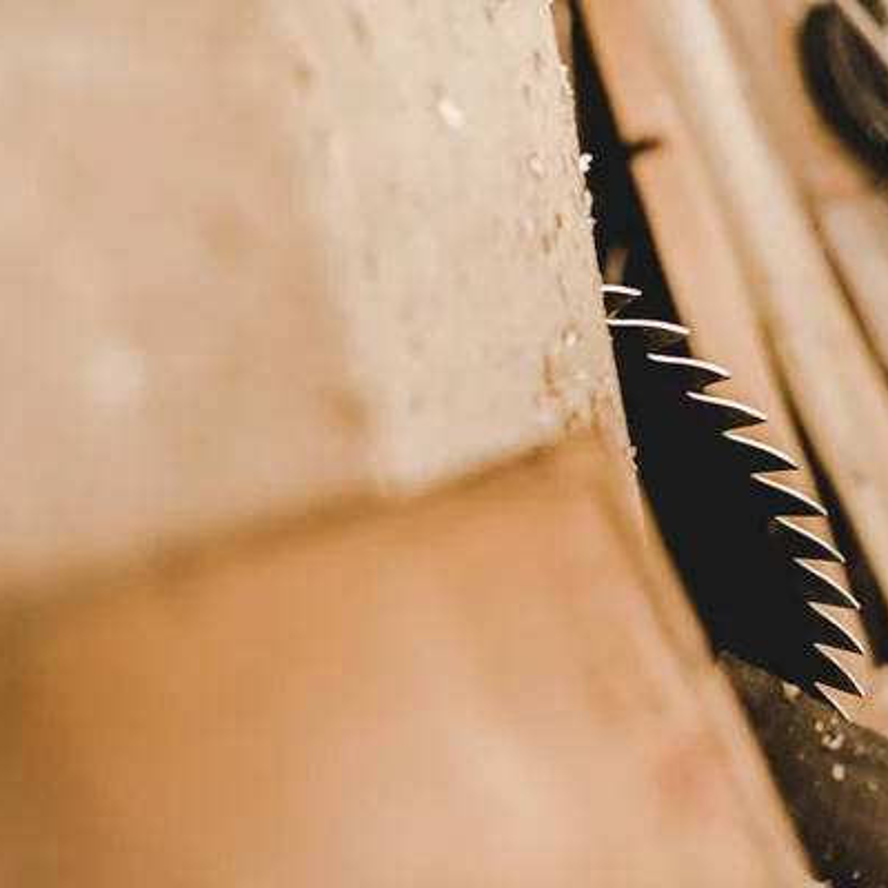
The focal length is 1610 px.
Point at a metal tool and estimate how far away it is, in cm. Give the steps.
Pixel: (727, 509)
Edges: (611, 287), (829, 700)
Size in the image = √((829 - 611)² + (700 - 287)²) = 467 px
Physical size ≈ 15.9 cm
Depth = focal length × physical size / size in the image = 1610 × 15.9 / 467 = 54.8 cm
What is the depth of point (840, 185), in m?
1.07
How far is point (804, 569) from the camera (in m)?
0.54
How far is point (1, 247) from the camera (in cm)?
32.5
